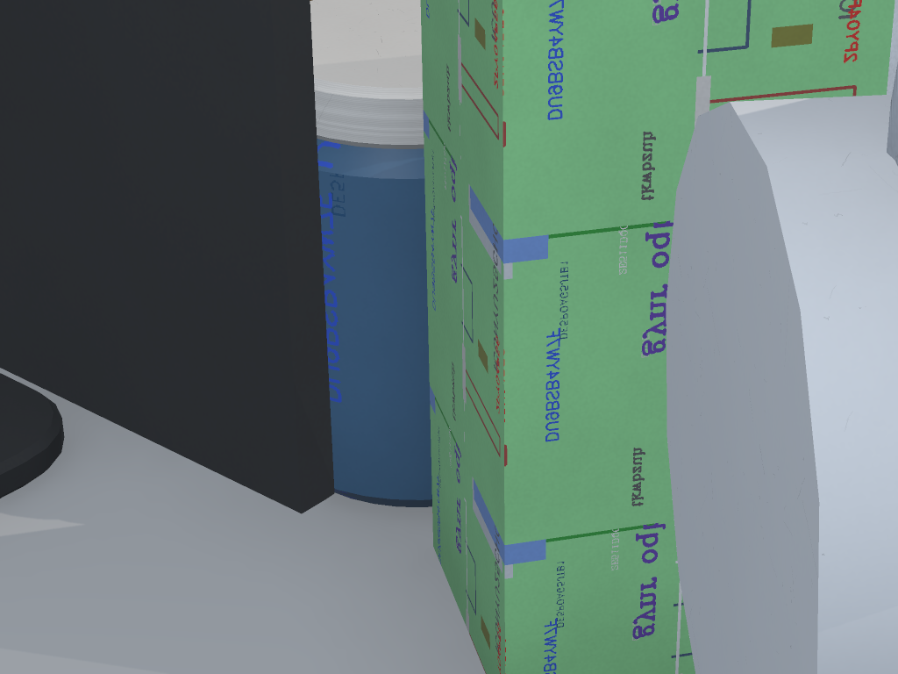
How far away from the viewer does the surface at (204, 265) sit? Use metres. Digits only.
0.329
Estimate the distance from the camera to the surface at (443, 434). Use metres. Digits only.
0.462
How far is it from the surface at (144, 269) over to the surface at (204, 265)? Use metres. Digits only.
0.016
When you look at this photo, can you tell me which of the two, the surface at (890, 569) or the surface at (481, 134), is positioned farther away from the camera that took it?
surface at (481, 134)
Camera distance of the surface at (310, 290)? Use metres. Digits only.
0.322
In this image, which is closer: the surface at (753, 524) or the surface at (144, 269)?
surface at (753, 524)
